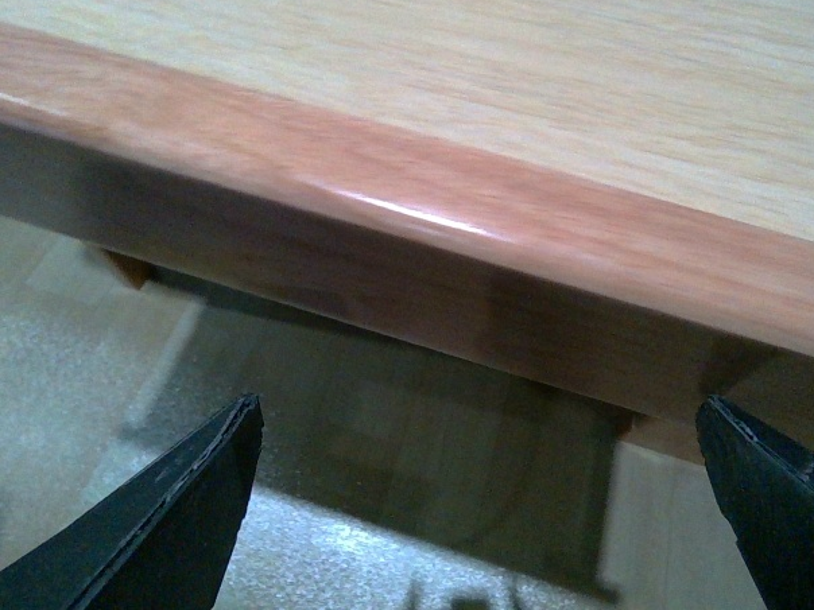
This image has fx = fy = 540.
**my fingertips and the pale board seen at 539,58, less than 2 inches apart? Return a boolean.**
False

